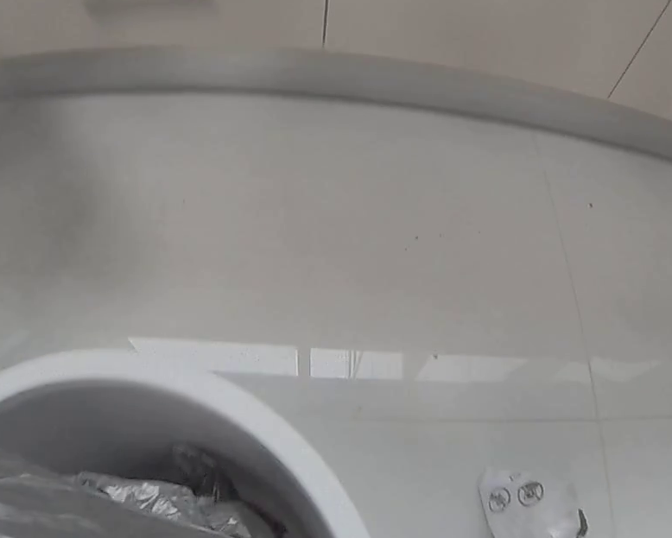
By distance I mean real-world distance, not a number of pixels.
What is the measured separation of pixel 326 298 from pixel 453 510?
0.249m

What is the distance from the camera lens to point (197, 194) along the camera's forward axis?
533 millimetres

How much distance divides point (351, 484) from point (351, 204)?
0.319 metres

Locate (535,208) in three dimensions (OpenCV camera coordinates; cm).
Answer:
(26.6, -8.6, 56.5)

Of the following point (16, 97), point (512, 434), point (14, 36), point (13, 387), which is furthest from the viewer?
point (16, 97)

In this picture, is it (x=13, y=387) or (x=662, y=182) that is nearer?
(x=13, y=387)

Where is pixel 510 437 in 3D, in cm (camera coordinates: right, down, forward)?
(17.4, 16.6, 40.4)

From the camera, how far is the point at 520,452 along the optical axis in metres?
0.397

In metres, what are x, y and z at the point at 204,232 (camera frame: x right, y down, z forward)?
(-0.150, -0.043, 0.505)

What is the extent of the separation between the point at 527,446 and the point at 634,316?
24.1 centimetres

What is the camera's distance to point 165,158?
1.846 feet

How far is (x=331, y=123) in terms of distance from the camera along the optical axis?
0.616 meters

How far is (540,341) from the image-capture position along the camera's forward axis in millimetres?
463

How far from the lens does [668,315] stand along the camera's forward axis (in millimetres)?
496

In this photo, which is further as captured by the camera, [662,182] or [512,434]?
[662,182]

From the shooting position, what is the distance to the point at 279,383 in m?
0.420

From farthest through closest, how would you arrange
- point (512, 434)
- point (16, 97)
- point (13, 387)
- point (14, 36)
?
point (16, 97) → point (14, 36) → point (512, 434) → point (13, 387)

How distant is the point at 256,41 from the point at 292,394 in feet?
1.340

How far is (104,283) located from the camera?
463 mm

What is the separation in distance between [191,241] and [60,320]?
0.546 feet

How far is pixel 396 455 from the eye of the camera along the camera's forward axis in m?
0.390

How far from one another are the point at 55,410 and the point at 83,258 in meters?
0.355

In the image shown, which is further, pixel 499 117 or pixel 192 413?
pixel 499 117
